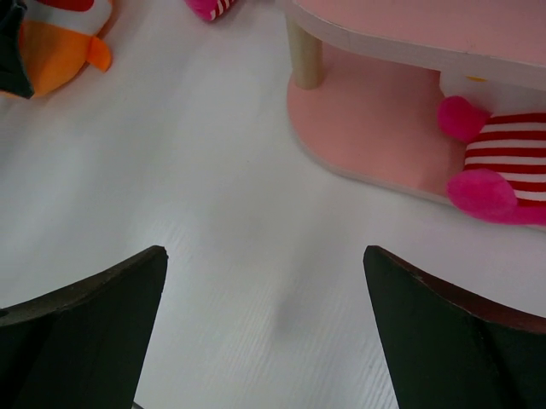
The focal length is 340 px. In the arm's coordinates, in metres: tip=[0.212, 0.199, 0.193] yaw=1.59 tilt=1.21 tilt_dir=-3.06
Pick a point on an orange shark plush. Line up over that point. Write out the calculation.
Orange shark plush: at (60, 42)
Where the gripper would land: (295, 290)
Gap right in the picture ~ -0.272 m
Gap up in the picture ~ 0.285 m
Picture right, in the arm's axes = (cos(yaw), sin(yaw)) = (cos(1.59), sin(1.59)) = (-0.019, 1.000)
Picture up, in the arm's axes = (-sin(yaw), cos(yaw)) = (-1.000, -0.019)
Move = gap right * picture right + gap up * picture up = -0.272 * (-0.019, 1.000) + 0.285 * (-1.000, -0.019) = (-0.280, -0.277) m
Goal = tip + move = (0.212, 0.199) + (-0.280, -0.277) = (-0.068, -0.078) m
Distance to move = sqrt((-0.280)**2 + (-0.277)**2) = 0.394 m
Already lined up (within 0.02 m)? 0.394 >= 0.02, so no
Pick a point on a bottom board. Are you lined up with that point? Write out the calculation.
Bottom board: at (367, 123)
Where the gripper would land: (295, 290)
Gap right in the picture ~ 0.075 m
Gap up in the picture ~ 0.156 m
Picture right, in the arm's axes = (cos(yaw), sin(yaw)) = (cos(1.59), sin(1.59)) = (-0.019, 1.000)
Picture up, in the arm's axes = (-sin(yaw), cos(yaw)) = (-1.000, -0.019)
Move = gap right * picture right + gap up * picture up = 0.075 * (-0.019, 1.000) + 0.156 * (-1.000, -0.019) = (-0.157, 0.072) m
Goal = tip + move = (0.212, 0.199) + (-0.157, 0.072) = (0.055, 0.271) m
Distance to move = sqrt((-0.157)**2 + 0.072**2) = 0.173 m
Lined up (within 0.02 m)? 0.173 >= 0.02, so no
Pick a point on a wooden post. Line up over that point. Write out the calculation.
Wooden post: at (305, 47)
Where the gripper would land: (295, 290)
Gap right in the picture ~ 0.020 m
Gap up in the picture ~ 0.197 m
Picture right, in the arm's axes = (cos(yaw), sin(yaw)) = (cos(1.59), sin(1.59)) = (-0.019, 1.000)
Picture up, in the arm's axes = (-sin(yaw), cos(yaw)) = (-1.000, -0.019)
Move = gap right * picture right + gap up * picture up = 0.020 * (-0.019, 1.000) + 0.197 * (-1.000, -0.019) = (-0.197, 0.016) m
Goal = tip + move = (0.212, 0.199) + (-0.197, 0.016) = (0.015, 0.215) m
Distance to move = sqrt((-0.197)**2 + 0.016**2) = 0.198 m
Already lined up (within 0.02 m)? 0.198 >= 0.02, so no
